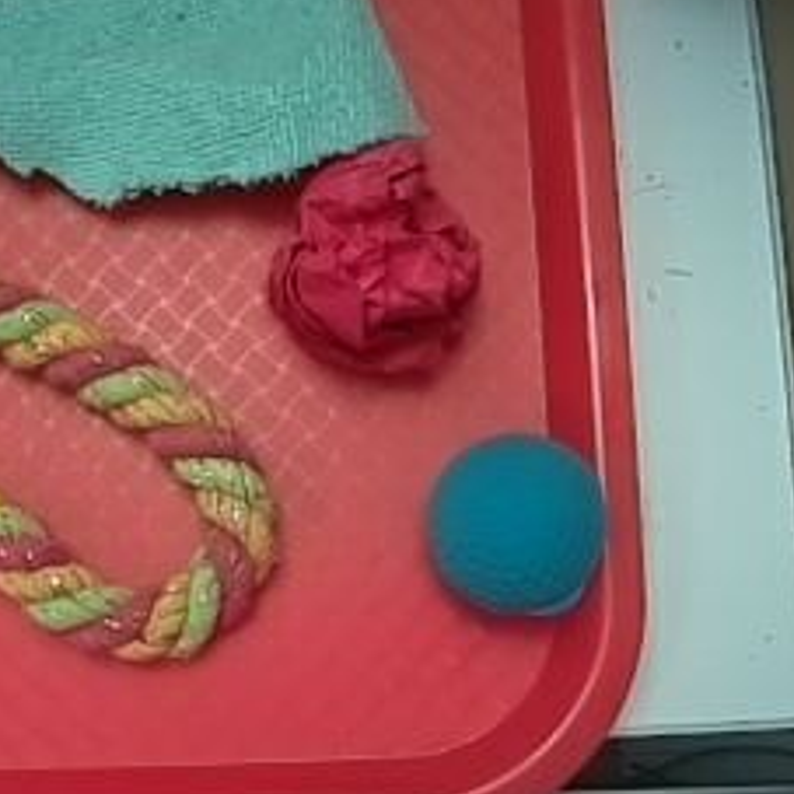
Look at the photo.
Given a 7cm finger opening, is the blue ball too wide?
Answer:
No
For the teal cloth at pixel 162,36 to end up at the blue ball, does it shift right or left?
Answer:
Right
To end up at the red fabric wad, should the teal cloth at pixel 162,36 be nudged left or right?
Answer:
Right
